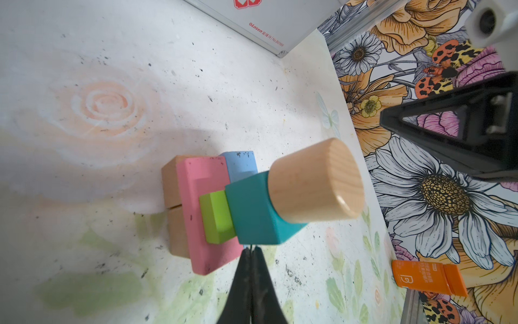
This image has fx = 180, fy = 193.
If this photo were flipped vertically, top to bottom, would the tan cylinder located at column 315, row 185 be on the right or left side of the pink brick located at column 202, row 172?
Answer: right
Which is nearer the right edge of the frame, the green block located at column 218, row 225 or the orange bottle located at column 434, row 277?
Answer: the orange bottle
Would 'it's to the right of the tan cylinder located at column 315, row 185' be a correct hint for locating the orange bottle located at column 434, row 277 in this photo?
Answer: yes
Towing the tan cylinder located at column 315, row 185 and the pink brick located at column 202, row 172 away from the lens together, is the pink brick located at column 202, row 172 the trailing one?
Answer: no
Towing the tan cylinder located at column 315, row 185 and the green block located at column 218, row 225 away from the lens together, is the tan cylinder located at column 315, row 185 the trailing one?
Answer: yes
